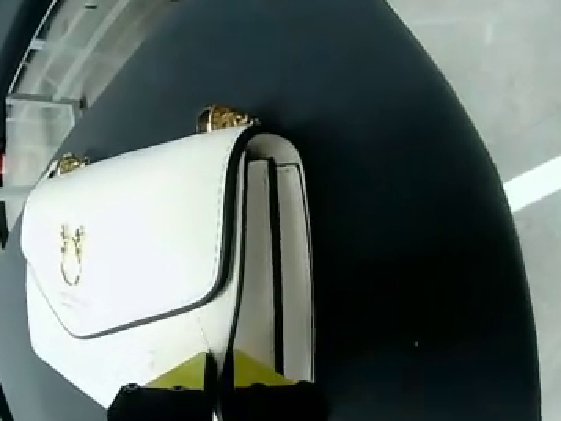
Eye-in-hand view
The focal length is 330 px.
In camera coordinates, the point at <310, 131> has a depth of 0.141 meters.
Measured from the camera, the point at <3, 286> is 0.452 meters away.
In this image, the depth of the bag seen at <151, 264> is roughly 0.111 meters.
